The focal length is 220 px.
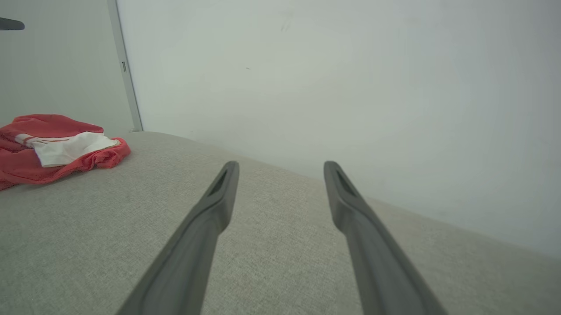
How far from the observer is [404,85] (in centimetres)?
40.0

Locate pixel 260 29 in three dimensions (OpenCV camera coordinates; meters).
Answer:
(-0.045, -0.307, 0.514)

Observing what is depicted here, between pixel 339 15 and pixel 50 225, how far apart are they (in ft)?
1.821

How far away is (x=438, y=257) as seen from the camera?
0.710 ft

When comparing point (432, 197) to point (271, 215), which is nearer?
point (271, 215)

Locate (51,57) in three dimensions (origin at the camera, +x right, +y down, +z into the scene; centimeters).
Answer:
(-72.6, -31.1, 63.4)

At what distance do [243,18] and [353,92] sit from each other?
336 mm

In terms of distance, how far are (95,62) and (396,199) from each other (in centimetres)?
105.5

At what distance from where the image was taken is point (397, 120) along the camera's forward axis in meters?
0.425

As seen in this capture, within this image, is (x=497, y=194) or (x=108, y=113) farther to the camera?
(x=108, y=113)

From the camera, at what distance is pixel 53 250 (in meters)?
0.197

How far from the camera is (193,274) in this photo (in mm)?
63

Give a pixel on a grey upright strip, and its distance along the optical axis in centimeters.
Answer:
(125, 74), 83.3 centimeters

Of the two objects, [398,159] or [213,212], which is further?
[398,159]

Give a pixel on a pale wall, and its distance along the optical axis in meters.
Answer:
(350, 88), 0.451 meters

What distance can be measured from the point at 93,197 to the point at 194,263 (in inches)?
12.06

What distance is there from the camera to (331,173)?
95mm

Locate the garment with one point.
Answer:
[57,149]

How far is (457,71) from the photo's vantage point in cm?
35.3

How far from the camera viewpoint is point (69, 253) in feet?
0.641
